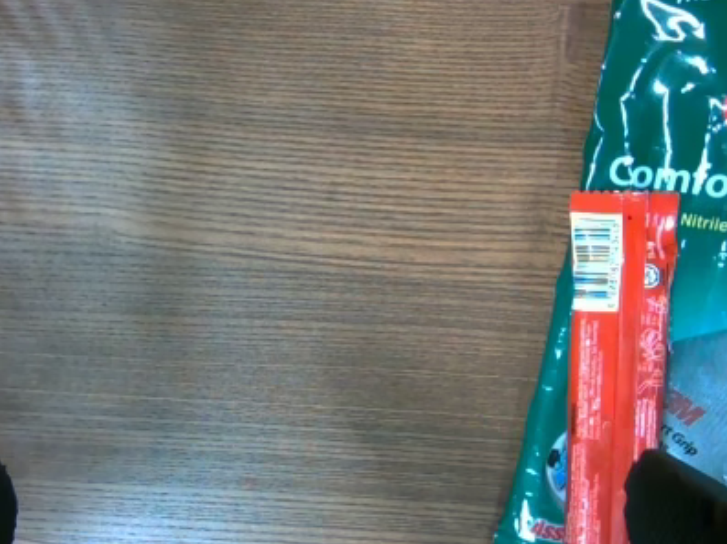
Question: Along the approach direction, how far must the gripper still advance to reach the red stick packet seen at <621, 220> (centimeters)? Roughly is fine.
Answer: The red stick packet seen at <621, 220> is 11 centimeters ahead.

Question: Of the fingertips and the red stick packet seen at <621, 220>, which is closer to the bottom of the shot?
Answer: The fingertips are closer to the bottom edge than the red stick packet seen at <621, 220>.

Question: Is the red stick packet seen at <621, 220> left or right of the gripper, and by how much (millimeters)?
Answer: 97 millimeters to the right, approximately.

